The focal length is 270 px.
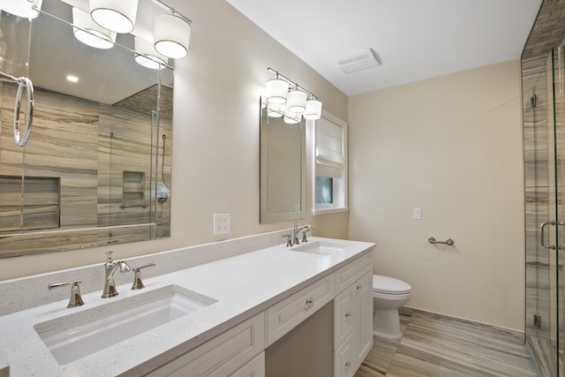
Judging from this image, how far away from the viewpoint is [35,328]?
750 millimetres

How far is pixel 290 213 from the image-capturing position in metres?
2.11

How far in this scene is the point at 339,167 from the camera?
2.89 metres

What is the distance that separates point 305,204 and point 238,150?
2.81 feet

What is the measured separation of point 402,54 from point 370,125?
0.86 metres

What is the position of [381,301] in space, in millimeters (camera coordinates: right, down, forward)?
(808, 920, 2184)

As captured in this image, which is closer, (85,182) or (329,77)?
(85,182)

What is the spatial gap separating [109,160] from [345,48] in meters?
1.87

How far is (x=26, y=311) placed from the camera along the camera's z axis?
2.75 feet

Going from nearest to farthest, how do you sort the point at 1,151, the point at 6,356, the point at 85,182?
the point at 6,356 → the point at 1,151 → the point at 85,182

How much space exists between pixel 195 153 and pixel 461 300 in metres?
2.62

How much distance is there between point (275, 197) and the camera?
6.46 ft

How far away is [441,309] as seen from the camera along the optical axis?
2.53 m

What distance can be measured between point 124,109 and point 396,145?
8.18ft

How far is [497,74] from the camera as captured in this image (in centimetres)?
234

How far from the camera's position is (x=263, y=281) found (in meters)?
1.13

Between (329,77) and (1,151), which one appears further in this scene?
(329,77)

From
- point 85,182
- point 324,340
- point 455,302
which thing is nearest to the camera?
point 85,182

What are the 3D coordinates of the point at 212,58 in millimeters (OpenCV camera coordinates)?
(-400, -739, 1527)

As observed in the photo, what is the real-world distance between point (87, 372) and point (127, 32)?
117cm

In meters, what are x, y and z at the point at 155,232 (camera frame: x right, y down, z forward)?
(-0.59, 0.20, 1.25)

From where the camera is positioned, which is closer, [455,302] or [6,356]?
[6,356]

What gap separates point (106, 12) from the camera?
102cm
